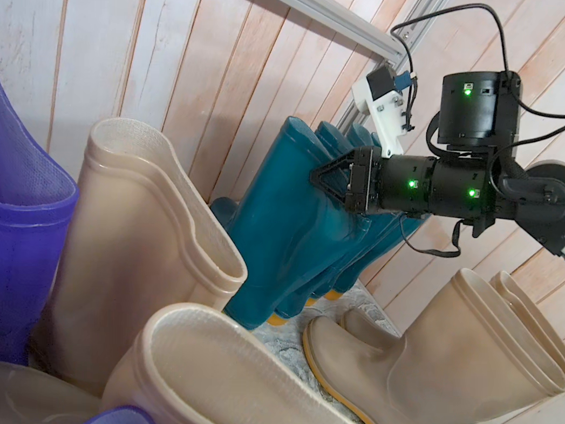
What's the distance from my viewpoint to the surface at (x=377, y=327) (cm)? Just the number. 59.3
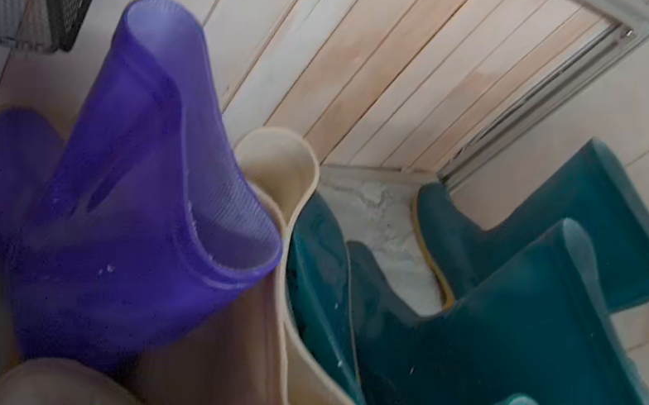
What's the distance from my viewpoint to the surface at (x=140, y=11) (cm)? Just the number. 28.0
